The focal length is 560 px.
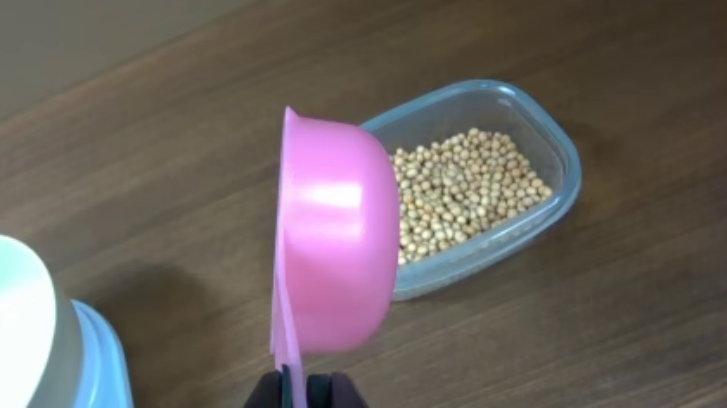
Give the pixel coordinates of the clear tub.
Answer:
(547,144)

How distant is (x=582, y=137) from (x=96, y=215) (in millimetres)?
404

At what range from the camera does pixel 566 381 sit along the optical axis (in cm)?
34.4

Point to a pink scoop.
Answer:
(331, 230)

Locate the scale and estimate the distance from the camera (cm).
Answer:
(106,401), 35.3 cm

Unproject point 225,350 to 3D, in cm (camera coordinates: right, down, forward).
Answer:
(-9.7, 10.2, 38.6)

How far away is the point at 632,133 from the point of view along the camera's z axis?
43.1 cm

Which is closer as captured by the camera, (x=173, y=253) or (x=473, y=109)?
(x=473, y=109)

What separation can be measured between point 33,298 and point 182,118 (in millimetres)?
221

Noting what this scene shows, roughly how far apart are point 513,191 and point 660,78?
176 mm

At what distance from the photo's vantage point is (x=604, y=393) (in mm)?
337

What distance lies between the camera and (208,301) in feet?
1.343

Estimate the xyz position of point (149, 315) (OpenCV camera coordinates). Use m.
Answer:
(-0.161, 0.084, 0.410)

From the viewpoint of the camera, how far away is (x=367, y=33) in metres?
0.540

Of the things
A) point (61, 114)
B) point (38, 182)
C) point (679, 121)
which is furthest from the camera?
point (61, 114)

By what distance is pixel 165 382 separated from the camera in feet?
1.244

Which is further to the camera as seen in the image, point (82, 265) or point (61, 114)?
point (61, 114)

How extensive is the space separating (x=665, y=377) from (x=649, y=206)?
0.379ft

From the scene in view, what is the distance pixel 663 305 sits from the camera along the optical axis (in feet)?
1.181

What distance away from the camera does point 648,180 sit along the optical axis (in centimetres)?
40.7
